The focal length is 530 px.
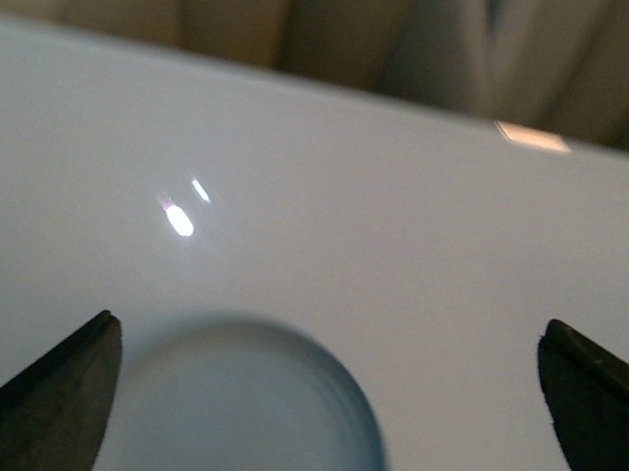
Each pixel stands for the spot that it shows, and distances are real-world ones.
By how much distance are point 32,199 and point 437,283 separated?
34.7 cm

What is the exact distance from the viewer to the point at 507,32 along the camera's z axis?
1.996 feet

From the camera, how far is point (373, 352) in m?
0.414

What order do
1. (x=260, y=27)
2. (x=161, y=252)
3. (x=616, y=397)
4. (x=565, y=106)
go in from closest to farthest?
(x=616, y=397)
(x=161, y=252)
(x=260, y=27)
(x=565, y=106)

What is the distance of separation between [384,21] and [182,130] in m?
0.274

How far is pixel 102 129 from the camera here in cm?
47.0

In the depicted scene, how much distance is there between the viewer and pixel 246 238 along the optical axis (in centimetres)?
44.3

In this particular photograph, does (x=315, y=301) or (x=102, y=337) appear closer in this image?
(x=102, y=337)

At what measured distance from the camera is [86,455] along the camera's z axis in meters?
0.086

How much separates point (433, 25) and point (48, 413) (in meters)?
0.593

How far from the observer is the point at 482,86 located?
590 millimetres

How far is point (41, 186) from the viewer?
422 millimetres

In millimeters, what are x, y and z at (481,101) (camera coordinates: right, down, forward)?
(185, -149, 597)

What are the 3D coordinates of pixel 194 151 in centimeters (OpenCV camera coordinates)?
(-11.1, -7.7, 48.2)

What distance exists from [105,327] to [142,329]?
305 mm

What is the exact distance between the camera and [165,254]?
415 millimetres

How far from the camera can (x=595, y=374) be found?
0.286ft

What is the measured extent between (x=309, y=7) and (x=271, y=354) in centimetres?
40.9

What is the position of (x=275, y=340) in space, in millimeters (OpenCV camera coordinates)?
(-30, 78, 396)

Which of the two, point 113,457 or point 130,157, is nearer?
point 113,457

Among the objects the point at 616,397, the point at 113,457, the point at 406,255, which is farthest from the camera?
the point at 406,255

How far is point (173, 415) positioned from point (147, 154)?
23.3 cm

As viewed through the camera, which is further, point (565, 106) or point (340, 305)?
point (565, 106)
